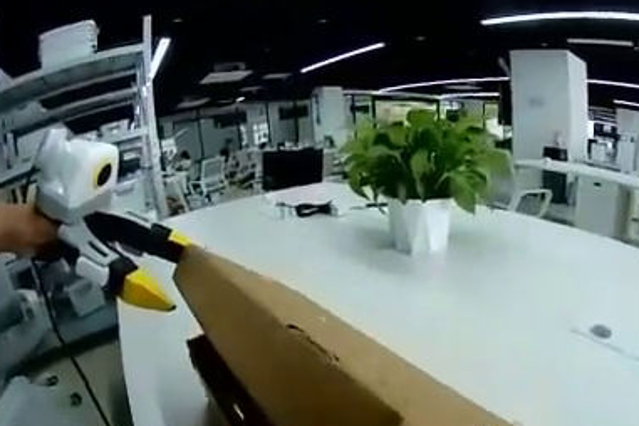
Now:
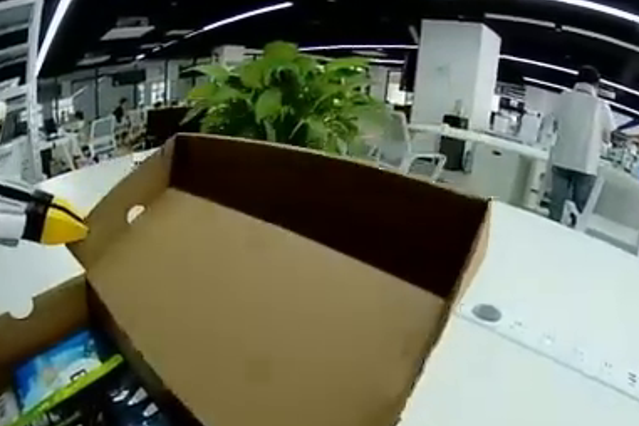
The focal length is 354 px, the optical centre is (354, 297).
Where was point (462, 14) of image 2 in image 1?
[545, 42]
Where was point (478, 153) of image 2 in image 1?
[581, 186]
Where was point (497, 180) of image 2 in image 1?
[600, 211]
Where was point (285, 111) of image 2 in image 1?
[430, 166]
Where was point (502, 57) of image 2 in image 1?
[590, 82]
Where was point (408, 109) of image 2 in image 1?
[509, 143]
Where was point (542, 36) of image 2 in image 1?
[623, 56]
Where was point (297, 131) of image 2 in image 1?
[441, 183]
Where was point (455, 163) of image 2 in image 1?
[559, 196]
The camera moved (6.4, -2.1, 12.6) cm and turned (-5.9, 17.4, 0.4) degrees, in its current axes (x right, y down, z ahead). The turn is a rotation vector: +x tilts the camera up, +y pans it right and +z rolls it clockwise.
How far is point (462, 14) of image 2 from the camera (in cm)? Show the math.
Match in image 1: (545, 42)
Lens distortion: too large to triangulate
Estimated depth ≈ 401.5 cm
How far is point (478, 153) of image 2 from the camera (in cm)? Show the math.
Match in image 1: (581, 186)
Lens distortion: too large to triangulate
Estimated depth ≈ 282.5 cm
